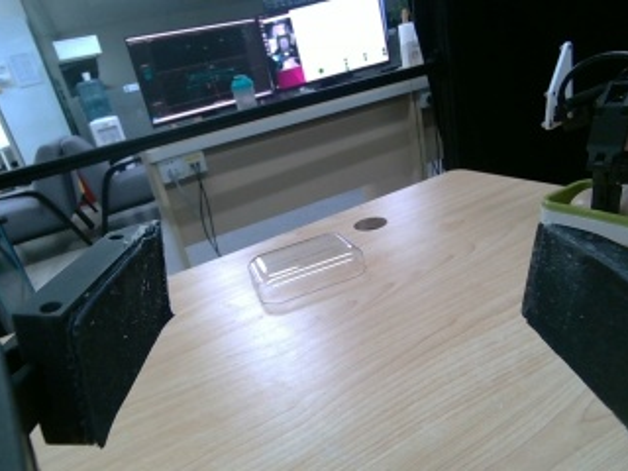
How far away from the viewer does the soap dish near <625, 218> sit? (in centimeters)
42.4 centimeters
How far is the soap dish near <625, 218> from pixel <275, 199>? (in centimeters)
116.3 centimeters
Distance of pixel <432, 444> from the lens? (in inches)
11.1 inches
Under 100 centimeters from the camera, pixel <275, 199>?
no
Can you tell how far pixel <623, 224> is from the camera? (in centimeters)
42.5 centimeters
